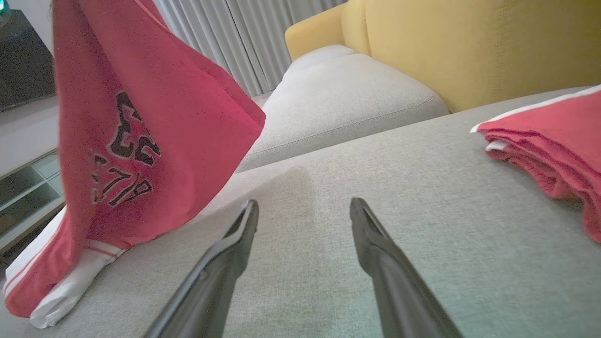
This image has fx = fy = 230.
> Estimate the depth separation of the garment at x=140, y=140 relative to the surface at x=515, y=269. Roughly is fine.
~0.13 m.
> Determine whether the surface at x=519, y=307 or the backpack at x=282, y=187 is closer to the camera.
This photo doesn't show any backpack.
> What's farther from the viewpoint: the surface at x=263, y=241 or the surface at x=559, y=157?
The surface at x=263, y=241.
> Is the separation between the surface at x=171, y=264 and the camera under 0.15 m? (Y/N)
N.
